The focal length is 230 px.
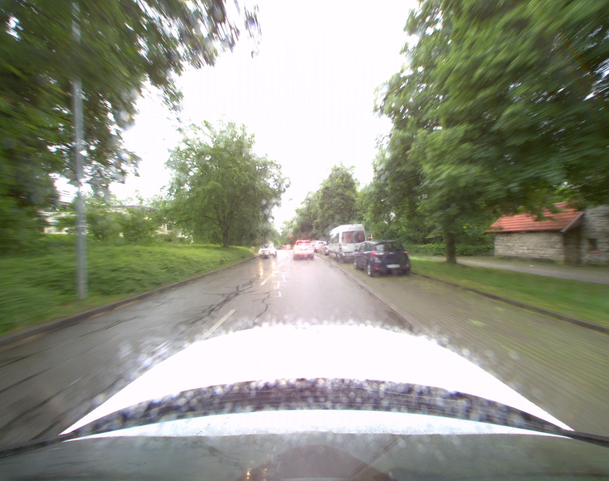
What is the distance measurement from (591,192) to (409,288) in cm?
844

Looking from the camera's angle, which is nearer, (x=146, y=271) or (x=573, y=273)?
(x=146, y=271)

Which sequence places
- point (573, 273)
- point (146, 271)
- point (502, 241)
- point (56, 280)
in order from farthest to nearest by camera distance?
point (502, 241)
point (573, 273)
point (146, 271)
point (56, 280)

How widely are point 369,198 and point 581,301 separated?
9.80 m

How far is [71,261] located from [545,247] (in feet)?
88.6

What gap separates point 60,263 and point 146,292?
101 inches

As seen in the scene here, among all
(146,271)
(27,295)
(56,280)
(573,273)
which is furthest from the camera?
(573,273)

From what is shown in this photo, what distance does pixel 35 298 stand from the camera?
486 centimetres

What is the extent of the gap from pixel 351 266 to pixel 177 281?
8860mm

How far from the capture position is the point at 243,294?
6798mm

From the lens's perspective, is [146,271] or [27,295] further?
[146,271]

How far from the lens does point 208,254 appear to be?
14.0 meters

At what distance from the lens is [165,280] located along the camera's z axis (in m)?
8.71

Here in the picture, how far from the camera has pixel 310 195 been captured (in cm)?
6723

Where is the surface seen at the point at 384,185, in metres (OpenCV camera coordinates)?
(4.23, -2.93, 12.69)

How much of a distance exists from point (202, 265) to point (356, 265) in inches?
322

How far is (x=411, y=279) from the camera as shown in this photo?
8.51 m

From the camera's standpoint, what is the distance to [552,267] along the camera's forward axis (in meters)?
14.4

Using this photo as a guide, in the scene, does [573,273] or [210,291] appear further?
[573,273]

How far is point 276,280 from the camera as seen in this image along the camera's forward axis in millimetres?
9051

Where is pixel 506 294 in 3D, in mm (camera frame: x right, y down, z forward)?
(4625, 1288, 5336)

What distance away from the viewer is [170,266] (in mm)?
9600

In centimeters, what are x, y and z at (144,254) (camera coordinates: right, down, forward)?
(-725, 65, 1006)
